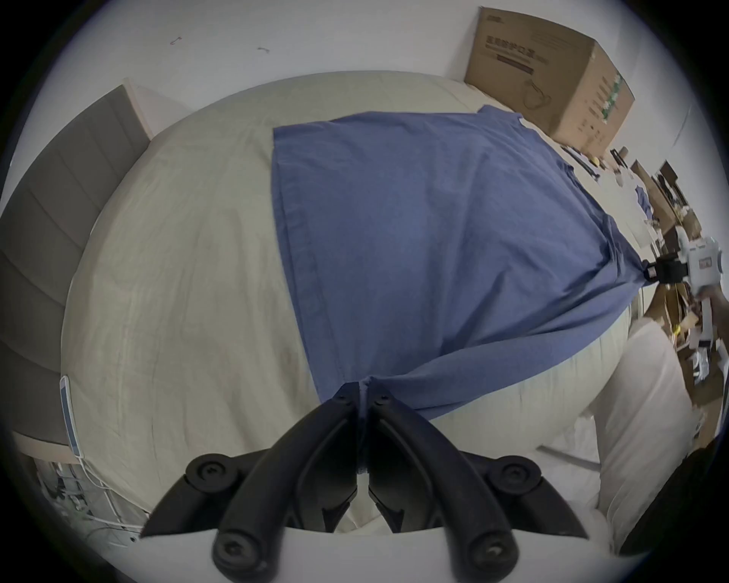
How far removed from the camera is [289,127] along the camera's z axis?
287 mm

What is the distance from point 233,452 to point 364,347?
139 millimetres

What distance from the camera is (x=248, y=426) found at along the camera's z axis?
5.05 inches

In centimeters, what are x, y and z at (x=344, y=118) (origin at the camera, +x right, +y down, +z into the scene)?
(-3.4, -29.8, 29.0)

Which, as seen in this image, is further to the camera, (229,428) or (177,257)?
(177,257)

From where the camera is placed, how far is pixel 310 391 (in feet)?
0.469

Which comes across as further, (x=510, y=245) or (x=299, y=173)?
(x=299, y=173)

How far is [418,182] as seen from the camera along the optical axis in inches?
8.71

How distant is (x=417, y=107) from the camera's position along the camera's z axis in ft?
1.131

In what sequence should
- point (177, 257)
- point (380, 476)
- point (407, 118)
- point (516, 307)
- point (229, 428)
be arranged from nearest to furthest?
1. point (380, 476)
2. point (229, 428)
3. point (516, 307)
4. point (177, 257)
5. point (407, 118)

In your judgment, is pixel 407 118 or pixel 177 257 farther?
pixel 407 118

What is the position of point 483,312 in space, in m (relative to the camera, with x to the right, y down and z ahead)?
(0.100, 0.017, 0.164)

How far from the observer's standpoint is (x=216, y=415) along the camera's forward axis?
0.421 ft

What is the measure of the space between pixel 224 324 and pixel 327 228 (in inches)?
5.04

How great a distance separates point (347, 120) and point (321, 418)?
399mm

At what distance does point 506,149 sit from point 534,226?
18.9 cm

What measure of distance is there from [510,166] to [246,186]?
15.29 inches

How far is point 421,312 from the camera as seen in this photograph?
16.5cm

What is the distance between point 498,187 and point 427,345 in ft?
0.762

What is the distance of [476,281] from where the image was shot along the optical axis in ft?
0.574

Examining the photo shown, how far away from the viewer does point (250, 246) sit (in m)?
0.189

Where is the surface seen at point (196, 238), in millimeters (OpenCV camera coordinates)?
(-194, -62, 195)

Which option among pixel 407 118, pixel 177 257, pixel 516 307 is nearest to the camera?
pixel 516 307
